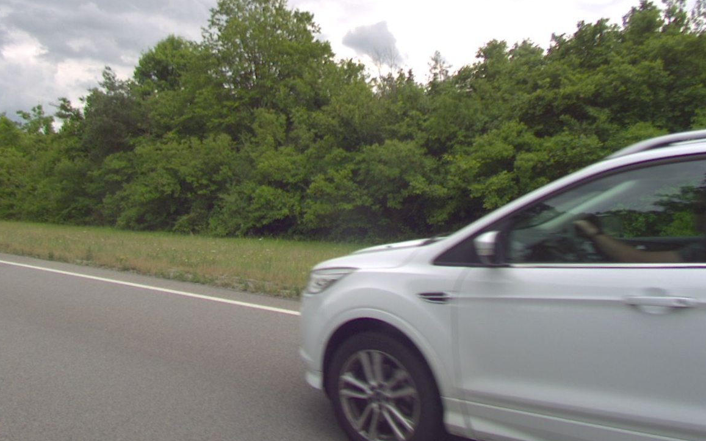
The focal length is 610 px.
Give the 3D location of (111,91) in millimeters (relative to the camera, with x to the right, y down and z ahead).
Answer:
(-12637, -6530, 30378)

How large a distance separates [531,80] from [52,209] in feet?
89.9

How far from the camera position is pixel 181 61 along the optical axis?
35085 millimetres

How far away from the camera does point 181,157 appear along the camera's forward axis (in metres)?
26.6

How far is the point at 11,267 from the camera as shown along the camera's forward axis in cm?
1089

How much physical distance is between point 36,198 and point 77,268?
89.7 feet

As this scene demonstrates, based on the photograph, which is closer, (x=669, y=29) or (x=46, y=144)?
(x=669, y=29)

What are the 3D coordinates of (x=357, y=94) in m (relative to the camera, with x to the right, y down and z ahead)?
(0.18, -4.70, 23.26)

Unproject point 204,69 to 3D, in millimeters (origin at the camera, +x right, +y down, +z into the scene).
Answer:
(-7501, -7388, 29713)

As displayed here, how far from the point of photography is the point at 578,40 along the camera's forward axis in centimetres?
1938

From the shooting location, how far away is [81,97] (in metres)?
31.1

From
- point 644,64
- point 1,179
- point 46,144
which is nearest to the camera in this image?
point 644,64

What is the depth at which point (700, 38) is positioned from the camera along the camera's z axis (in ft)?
51.5

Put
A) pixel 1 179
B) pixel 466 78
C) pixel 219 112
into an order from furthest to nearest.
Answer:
1. pixel 1 179
2. pixel 219 112
3. pixel 466 78

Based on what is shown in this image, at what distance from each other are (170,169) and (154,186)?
5.27 ft

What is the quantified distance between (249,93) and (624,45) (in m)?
16.9

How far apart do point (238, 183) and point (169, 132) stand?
296 inches

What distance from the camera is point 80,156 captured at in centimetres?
3447

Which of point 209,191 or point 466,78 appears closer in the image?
point 466,78

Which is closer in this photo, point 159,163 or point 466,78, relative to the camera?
point 466,78

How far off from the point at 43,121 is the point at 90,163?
710 inches

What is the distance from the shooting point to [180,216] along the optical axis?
26.8 metres

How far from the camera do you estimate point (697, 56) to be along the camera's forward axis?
1612 centimetres
